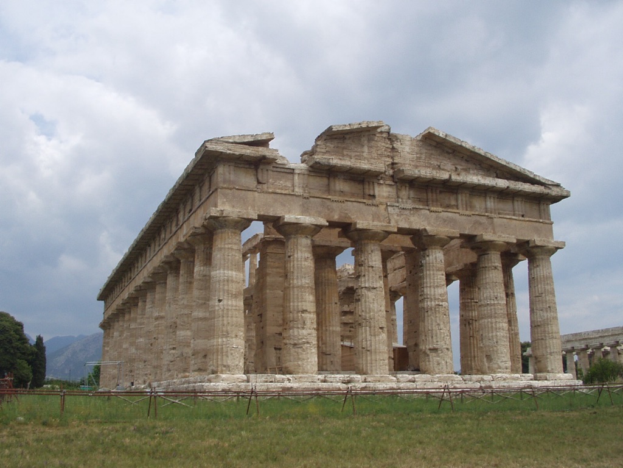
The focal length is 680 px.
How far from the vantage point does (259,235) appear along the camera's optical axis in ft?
120

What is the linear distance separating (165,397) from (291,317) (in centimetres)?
785

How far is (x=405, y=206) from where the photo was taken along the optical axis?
29547 millimetres

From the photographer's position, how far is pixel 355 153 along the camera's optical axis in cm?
2892

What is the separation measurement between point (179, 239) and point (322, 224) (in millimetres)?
7258

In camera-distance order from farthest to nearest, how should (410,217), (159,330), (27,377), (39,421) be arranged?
(27,377) → (159,330) → (410,217) → (39,421)

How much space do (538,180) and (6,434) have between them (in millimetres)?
25423

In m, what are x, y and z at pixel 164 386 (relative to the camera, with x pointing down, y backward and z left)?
(6.33, -28.36, 6.10)

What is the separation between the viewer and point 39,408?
17406 millimetres

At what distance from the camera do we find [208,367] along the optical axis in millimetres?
25062

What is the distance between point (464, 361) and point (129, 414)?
19.9 meters

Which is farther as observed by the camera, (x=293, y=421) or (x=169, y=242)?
(x=169, y=242)

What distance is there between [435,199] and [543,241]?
575 cm

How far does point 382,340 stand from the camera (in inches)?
1085

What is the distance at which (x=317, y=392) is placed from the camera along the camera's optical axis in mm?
20719

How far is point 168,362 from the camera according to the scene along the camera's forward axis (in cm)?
3120

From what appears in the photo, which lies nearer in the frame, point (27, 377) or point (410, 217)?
point (410, 217)

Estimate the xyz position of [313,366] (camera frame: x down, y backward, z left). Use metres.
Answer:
(5.00, -25.83, -0.08)

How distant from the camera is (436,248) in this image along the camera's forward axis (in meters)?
29.7

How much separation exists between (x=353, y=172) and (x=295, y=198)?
2884 millimetres

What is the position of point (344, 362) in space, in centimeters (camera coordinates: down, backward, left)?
(732, -3888, -189)

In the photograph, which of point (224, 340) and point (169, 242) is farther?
point (169, 242)

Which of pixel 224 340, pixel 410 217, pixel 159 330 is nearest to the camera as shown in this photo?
pixel 224 340
